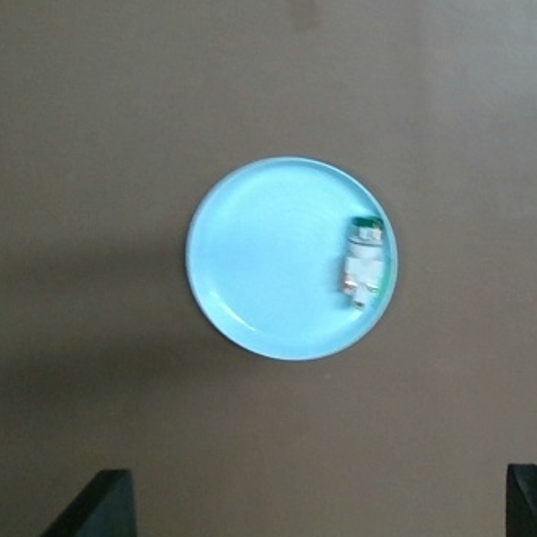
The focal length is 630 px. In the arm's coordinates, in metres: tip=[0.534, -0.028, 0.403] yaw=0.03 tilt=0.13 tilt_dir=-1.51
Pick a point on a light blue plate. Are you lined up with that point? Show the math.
Light blue plate: pixel (266, 251)
Where the gripper would land: (350, 211)
Gap right in the image ≈ -0.077 m
Gap up in the image ≈ -0.035 m
Image right, in the arm's axes = (cos(yaw), sin(yaw)) = (cos(0.03), sin(0.03)) = (1.000, 0.030)
Image up, in the arm's axes = (-sin(yaw), cos(yaw)) = (-0.030, 1.000)
Move = gap right × image right + gap up × image up = -0.077 × (1.000, 0.030) + (-0.035) × (-0.030, 1.000) = (-0.076, -0.037) m
New position = tip + move = (0.534, -0.028) + (-0.076, -0.037) = (0.458, -0.065) m
Length of the move = √((-0.076)² + (-0.037)²) = 0.085 m
Lined up (within 0.02 m)? 0.085 ≥ 0.02, so no
